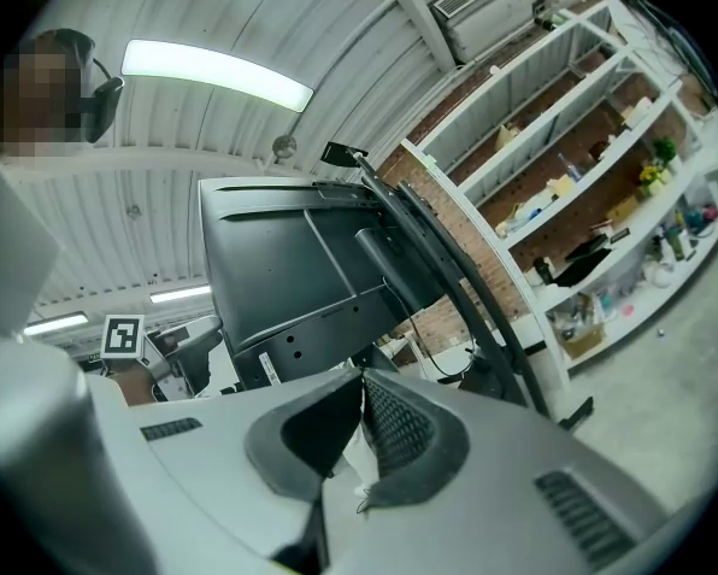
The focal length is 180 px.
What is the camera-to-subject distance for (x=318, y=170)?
6.395 ft

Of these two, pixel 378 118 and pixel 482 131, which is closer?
pixel 482 131

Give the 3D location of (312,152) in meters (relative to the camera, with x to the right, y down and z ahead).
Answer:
(-0.514, -1.474, 1.680)

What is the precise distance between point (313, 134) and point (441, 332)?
2.445m

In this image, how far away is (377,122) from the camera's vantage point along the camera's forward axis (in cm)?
164.1

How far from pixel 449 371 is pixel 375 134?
2.888 metres

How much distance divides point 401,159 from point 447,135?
0.833 m

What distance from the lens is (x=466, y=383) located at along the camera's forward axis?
0.646 meters

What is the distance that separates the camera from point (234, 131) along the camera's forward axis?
1.064 metres

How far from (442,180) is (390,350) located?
147.7 centimetres

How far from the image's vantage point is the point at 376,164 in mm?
1871

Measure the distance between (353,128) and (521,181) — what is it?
5.754ft

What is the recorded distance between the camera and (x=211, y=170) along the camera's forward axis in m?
1.124

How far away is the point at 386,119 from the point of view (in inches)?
64.87

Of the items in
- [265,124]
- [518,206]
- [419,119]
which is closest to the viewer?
[518,206]

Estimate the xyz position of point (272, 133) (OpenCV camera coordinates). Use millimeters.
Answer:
(-801, -1411, 1270)

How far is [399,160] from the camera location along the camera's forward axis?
1.726 meters

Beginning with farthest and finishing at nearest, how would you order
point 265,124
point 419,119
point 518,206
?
point 419,119, point 265,124, point 518,206

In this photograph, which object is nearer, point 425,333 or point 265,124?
point 265,124

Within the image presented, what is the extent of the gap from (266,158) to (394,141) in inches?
54.00

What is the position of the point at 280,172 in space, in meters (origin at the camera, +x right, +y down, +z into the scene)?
(-0.813, -1.166, 1.589)

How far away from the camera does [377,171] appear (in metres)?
1.921
